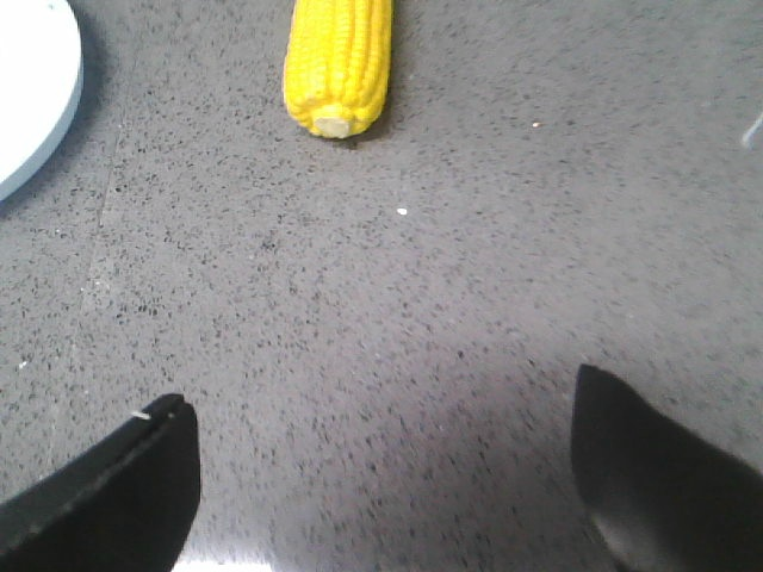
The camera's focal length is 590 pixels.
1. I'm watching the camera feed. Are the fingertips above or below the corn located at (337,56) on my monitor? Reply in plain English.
The fingertips appear below the corn located at (337,56) in the picture.
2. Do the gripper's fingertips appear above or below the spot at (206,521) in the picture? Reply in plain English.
In the picture, the gripper's fingertips are above the spot at (206,521).
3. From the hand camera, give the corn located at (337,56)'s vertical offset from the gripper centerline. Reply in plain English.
Roughly 0.069 m up.
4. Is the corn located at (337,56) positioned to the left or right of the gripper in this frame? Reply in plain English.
Confirmed: left.
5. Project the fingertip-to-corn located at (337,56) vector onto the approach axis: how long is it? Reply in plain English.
Looks like 0.194 m.
